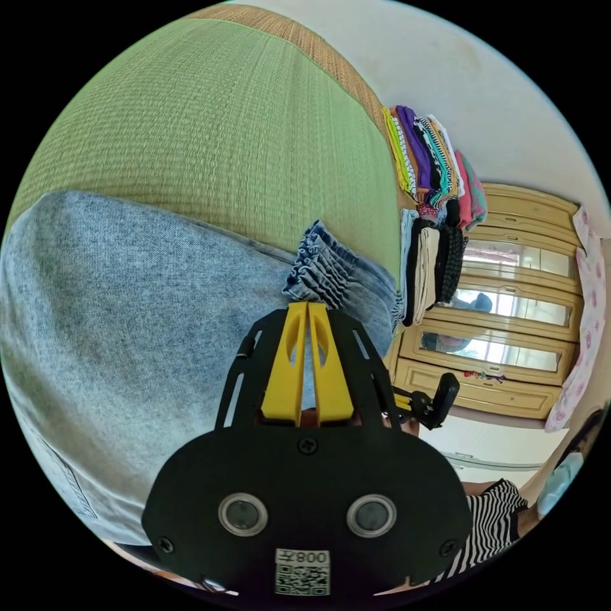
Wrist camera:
point (195,256) distance from lens (centimeters): 11.1
camera-nearest of point (410,235) and point (175,442): point (175,442)
more distant of point (201,369) / point (353,233): point (353,233)
point (174,358) depth estimate (centimeters): 11.1
camera depth of point (224,286) (centimeters): 13.5
range point (224,286) to point (174,358) (centimeters): 7.0
